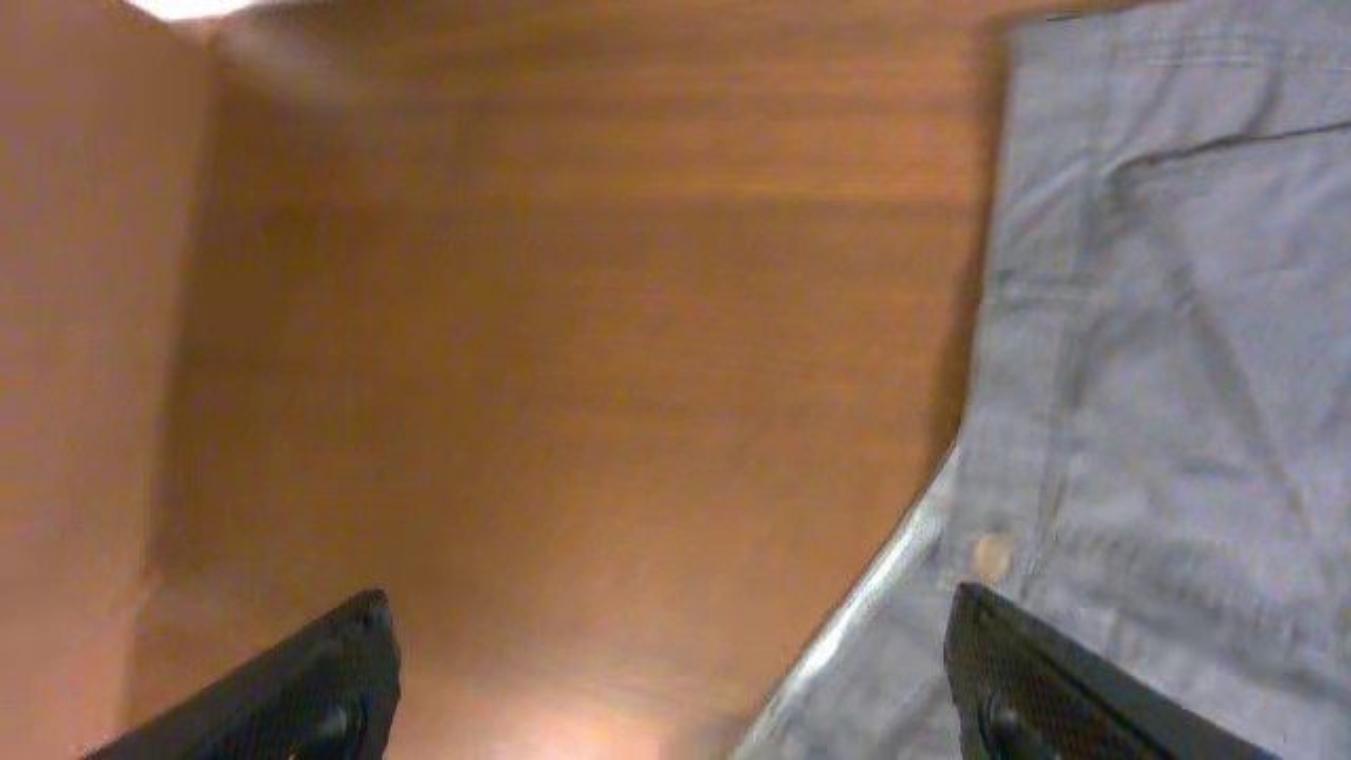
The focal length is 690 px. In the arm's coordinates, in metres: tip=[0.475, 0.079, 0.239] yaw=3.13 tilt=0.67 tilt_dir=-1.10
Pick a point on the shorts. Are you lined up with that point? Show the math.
Shorts: at (1183, 362)
Where the gripper would land, going straight down: (853, 519)
Offset right in the picture ≈ 0.139 m
Offset up in the picture ≈ 0.071 m
Picture right, in the arm's axes = (cos(yaw), sin(yaw)) = (cos(3.13), sin(3.13)) = (-1.000, 0.012)
Picture up, in the arm's axes = (-sin(yaw), cos(yaw)) = (-0.012, -1.000)
Move = offset right × picture right + offset up × picture up = 0.139 × (-1.000, 0.012) + 0.071 × (-0.012, -1.000) = (-0.140, -0.069) m
Goal = tip + move = (0.475, 0.079) + (-0.140, -0.069) = (0.335, 0.010) m
Distance to move = √((-0.140)² + (-0.069)²) = 0.156 m
Lined up (within 0.02 m)? 0.156 ≥ 0.02, so no
